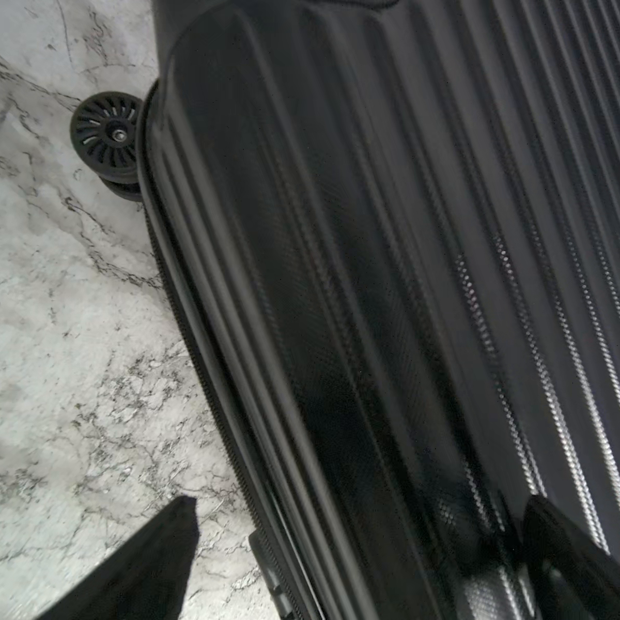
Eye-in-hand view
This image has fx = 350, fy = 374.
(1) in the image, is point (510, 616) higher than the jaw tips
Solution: No
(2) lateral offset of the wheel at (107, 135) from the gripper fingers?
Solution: Left 5.5 inches
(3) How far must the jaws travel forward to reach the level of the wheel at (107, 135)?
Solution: ~6.3 inches
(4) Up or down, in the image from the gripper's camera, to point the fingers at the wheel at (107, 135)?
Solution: Up
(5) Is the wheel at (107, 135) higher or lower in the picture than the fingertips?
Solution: Higher
